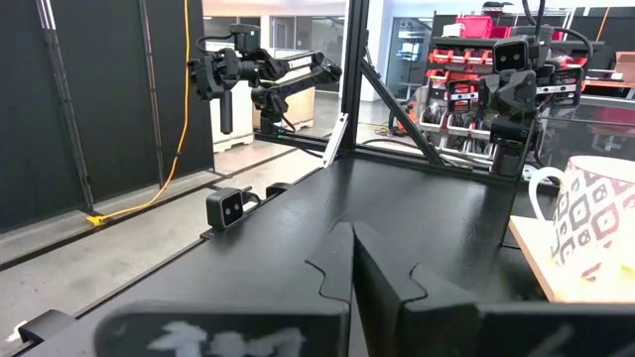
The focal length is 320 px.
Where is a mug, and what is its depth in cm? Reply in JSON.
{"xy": [593, 214], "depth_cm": 28.0}
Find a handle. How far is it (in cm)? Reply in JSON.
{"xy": [546, 173], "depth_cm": 31.5}
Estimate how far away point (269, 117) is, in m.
0.897
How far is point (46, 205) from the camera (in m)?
1.811
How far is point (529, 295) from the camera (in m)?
0.355
